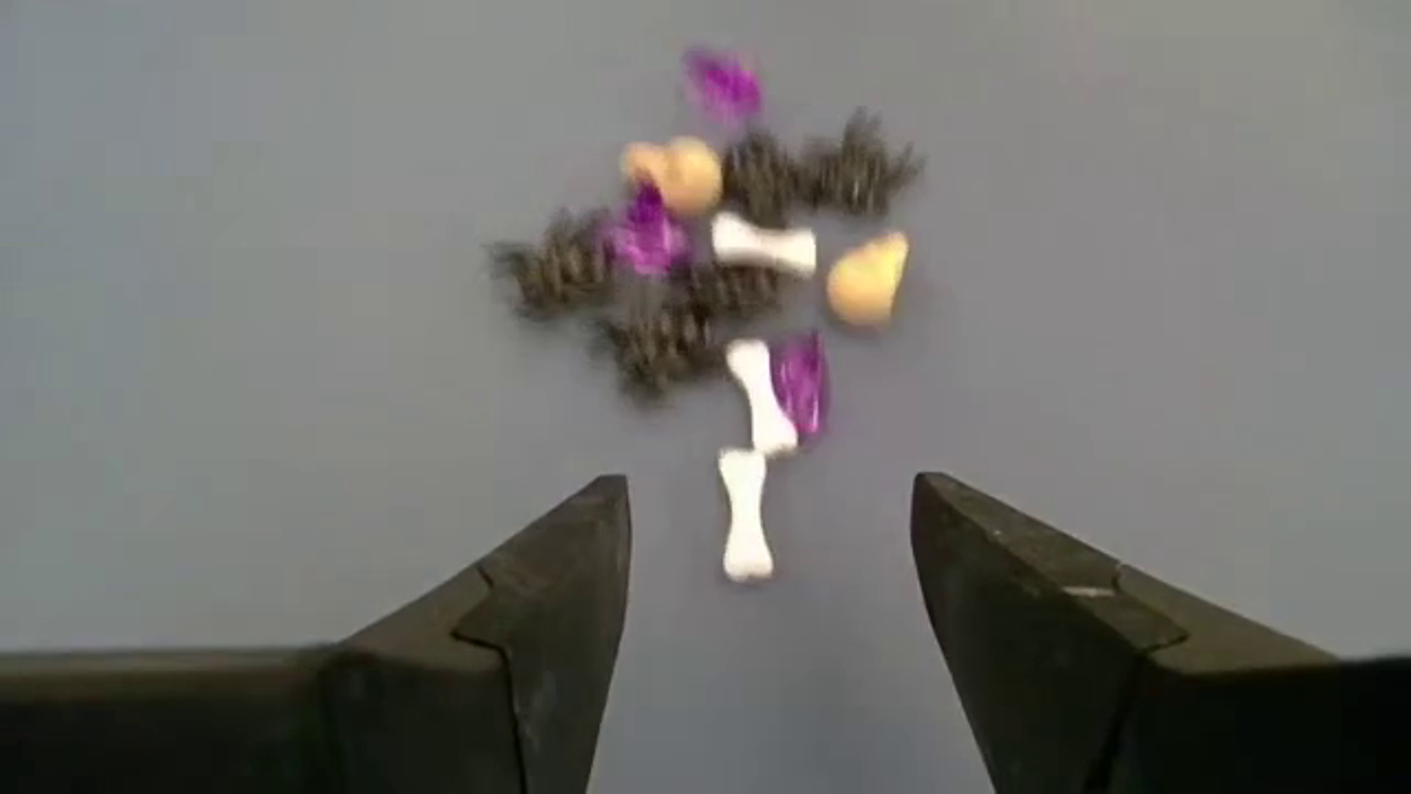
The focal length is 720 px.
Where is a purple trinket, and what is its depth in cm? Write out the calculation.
Location: (796, 353)
Edge pixels: (794, 338), (807, 437)
Apparent size = sqrt((807 - 794)^2 + (437 - 338)^2) = 100 px
Real size ≈ 2.2 cm
Distance = focal length * real size / apparent size = 720 * 2.2 / 100 = 15.8 cm
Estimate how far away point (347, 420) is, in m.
0.143
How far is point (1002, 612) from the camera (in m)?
0.080
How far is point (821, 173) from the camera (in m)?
0.179
